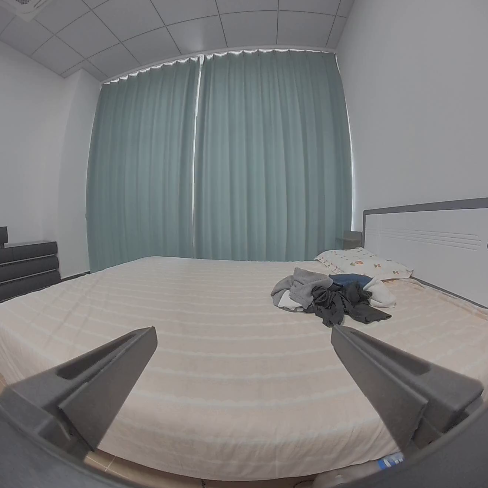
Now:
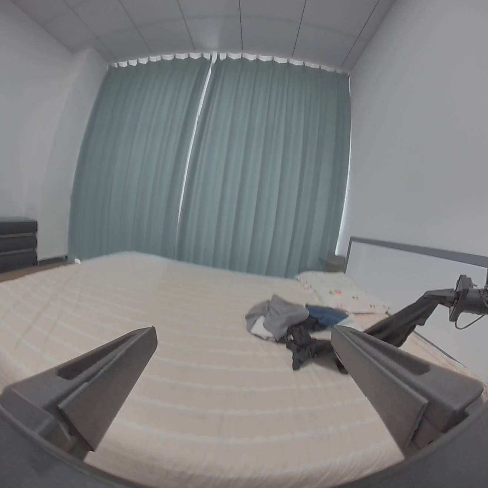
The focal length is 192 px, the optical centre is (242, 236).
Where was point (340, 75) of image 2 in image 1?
[326, 54]
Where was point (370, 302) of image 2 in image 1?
[392, 269]
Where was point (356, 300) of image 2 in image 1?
[379, 268]
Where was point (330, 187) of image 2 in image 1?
[336, 165]
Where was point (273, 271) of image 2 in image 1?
[292, 256]
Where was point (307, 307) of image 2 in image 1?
[331, 276]
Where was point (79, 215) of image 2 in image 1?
[96, 231]
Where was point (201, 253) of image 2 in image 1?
[219, 249]
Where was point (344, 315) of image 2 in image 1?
[368, 279]
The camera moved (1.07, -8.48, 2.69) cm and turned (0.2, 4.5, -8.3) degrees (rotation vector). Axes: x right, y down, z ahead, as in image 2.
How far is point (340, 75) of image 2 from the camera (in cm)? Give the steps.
Match in image 1: (326, 54)
Lens distortion: too large to triangulate
Depth ≈ 177.3 cm
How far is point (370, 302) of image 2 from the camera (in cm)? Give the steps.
Match in image 1: (392, 269)
Lens distortion: too large to triangulate
Depth ≈ 99.6 cm
